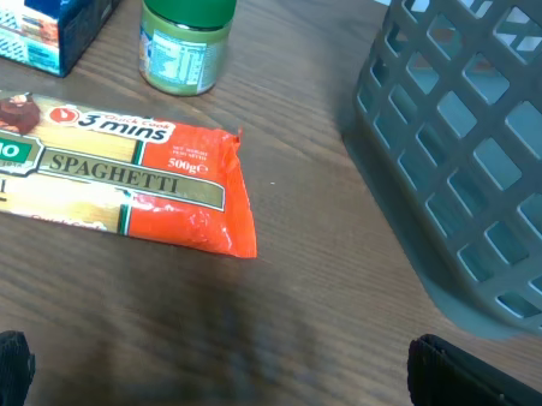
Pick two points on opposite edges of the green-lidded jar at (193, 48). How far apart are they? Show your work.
Physical size ≈ 6.5 cm
Endpoints: (140, 48), (226, 48)
Size in the image = 226 − 140 = 86 px
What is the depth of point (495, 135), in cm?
19.5
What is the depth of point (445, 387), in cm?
8.0
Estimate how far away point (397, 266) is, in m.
0.266
